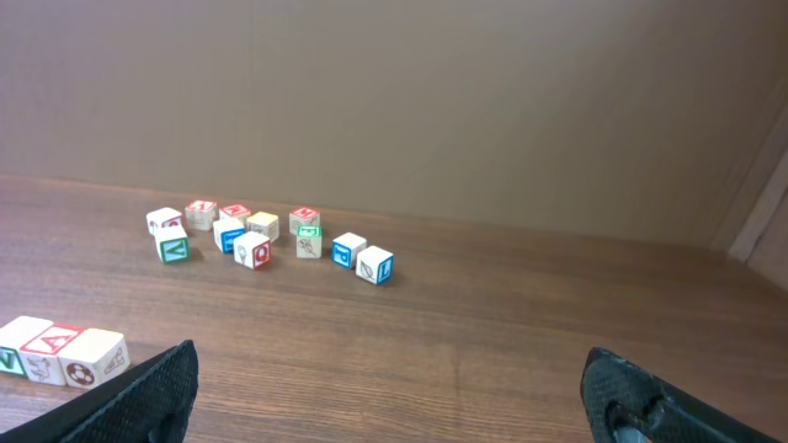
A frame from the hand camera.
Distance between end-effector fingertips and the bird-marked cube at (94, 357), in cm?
About 29.6 cm
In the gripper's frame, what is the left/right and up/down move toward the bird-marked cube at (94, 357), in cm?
Left by 21.6 cm and down by 13.9 cm
